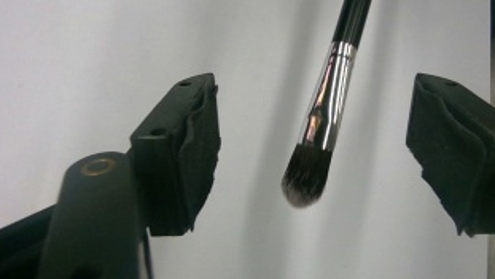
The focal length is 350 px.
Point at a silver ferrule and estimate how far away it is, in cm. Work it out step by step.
Position in the image: (320, 128)
Edges: (314, 91), (345, 99)
Apparent size = √((345 − 314)² + (99 − 91)²) = 32 px
Actual size ≈ 1.2 cm
Distance from the camera = focal length × actual size ÷ apparent size = 350 × 1.2 ÷ 32 = 13.1 cm
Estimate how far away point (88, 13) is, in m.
0.213
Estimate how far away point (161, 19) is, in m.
0.214
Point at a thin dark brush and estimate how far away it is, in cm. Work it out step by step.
Position in the image: (304, 182)
Edges: (297, 207), (312, 146)
Apparent size = √((312 − 297)² + (207 − 146)²) = 63 px
Actual size ≈ 2.2 cm
Distance from the camera = focal length × actual size ÷ apparent size = 350 × 2.2 ÷ 63 = 12.2 cm
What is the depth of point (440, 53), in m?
0.218
